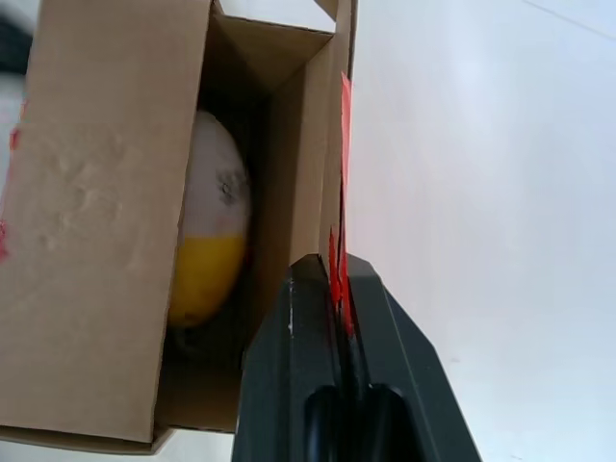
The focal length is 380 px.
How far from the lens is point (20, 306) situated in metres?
0.09

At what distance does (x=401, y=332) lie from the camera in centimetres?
6.3

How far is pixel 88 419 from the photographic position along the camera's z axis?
84 millimetres

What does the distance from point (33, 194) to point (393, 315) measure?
0.296 ft

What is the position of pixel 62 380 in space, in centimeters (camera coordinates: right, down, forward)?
(-5.5, 3.5, 8.6)

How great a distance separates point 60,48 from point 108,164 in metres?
0.03

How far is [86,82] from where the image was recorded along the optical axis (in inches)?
3.81

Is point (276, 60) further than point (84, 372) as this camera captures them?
Yes

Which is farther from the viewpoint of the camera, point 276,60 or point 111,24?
point 276,60

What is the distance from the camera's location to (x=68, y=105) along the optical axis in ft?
0.31

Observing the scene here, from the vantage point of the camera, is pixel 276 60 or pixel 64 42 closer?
pixel 64 42

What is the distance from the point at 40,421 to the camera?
0.271ft

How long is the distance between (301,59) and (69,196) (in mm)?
88

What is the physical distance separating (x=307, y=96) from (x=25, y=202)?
89 millimetres

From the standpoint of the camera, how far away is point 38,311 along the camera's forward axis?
0.09m

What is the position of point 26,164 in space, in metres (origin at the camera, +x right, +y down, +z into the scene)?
(-0.069, -0.017, 0.093)

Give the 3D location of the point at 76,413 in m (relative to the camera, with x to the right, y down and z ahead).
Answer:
(-0.051, 0.041, 0.084)

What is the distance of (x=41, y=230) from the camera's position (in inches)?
3.65

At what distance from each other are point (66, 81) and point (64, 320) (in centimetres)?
6.1

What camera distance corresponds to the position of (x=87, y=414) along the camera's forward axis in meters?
0.08

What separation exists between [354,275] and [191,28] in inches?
3.21
